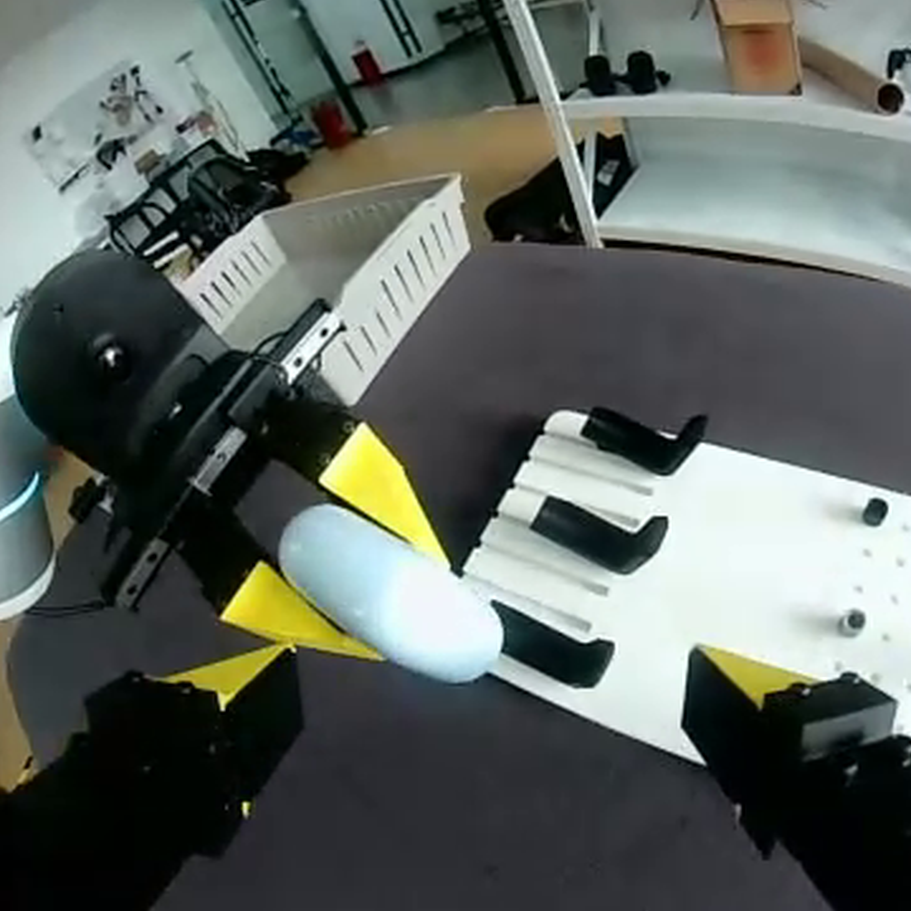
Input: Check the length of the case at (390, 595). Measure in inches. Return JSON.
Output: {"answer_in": 2.2}
